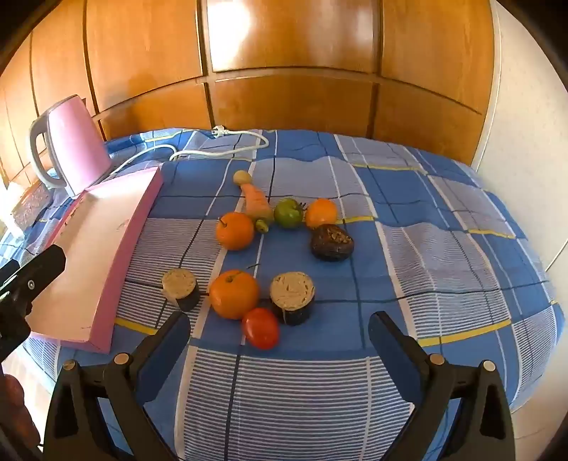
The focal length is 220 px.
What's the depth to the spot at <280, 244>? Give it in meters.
Depth: 0.224 m.
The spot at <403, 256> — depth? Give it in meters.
Somewhere near 0.203 m.
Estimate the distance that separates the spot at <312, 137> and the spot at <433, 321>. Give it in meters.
They're about 0.404 m apart.
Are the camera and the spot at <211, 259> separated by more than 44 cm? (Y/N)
N.
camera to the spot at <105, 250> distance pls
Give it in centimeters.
The camera is 21.9 cm from the spot at <105, 250>.
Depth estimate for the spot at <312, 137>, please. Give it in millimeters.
Around 415 mm.
